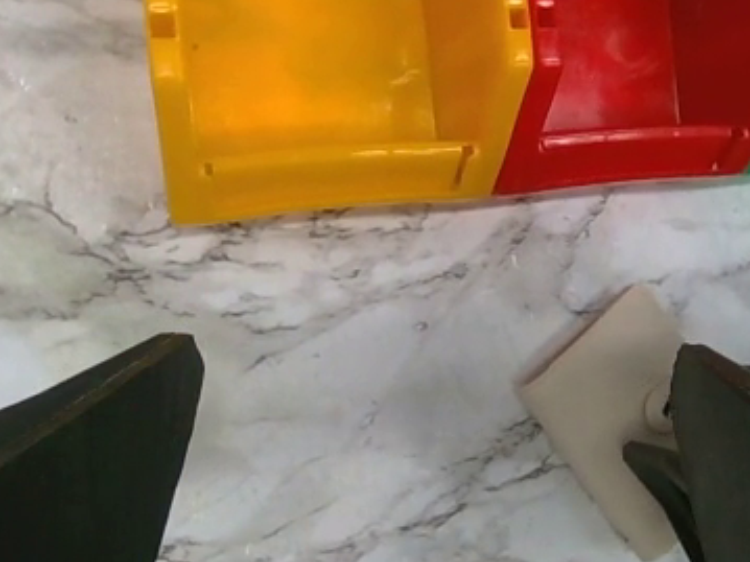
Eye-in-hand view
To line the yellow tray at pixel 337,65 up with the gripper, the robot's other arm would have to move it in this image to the right.
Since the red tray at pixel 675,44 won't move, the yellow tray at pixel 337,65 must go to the right in the image to meet it.
